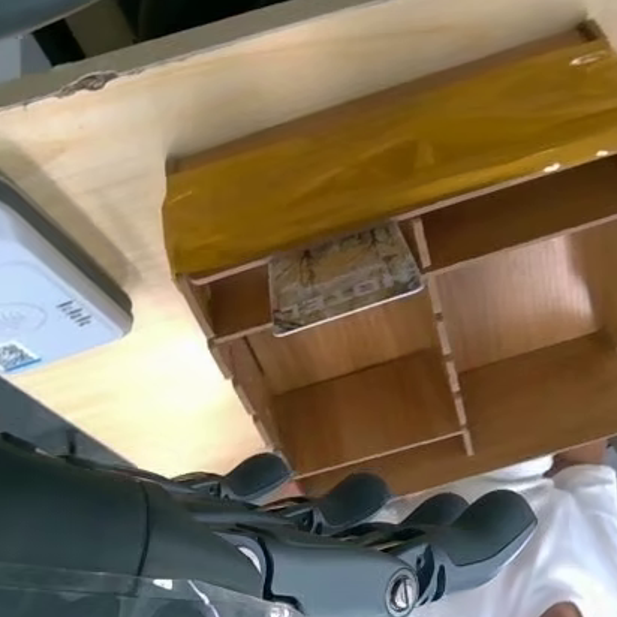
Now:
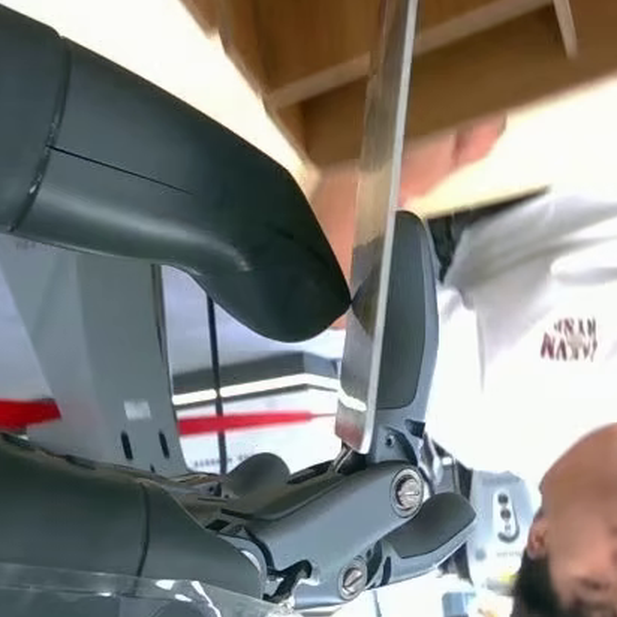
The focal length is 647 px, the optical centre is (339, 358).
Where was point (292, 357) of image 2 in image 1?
hidden
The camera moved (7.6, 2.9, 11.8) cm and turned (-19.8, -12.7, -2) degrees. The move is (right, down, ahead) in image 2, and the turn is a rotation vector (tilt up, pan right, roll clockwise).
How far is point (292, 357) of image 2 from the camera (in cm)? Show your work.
In image 1: hidden, so can't triangulate
Depth by eye ≈ 539.9 cm
